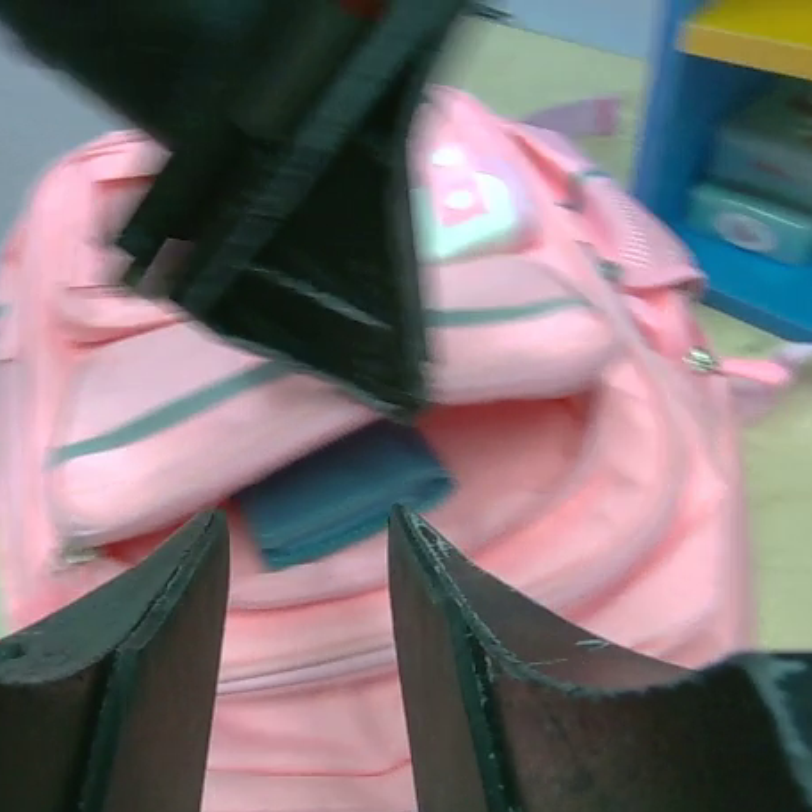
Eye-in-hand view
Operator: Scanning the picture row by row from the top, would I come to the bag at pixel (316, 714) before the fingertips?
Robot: No.
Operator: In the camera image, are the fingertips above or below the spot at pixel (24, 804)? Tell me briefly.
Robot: In the camera image, the fingertips are above the spot at pixel (24, 804).
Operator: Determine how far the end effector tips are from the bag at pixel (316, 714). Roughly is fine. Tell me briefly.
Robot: It measures 114 millimetres.
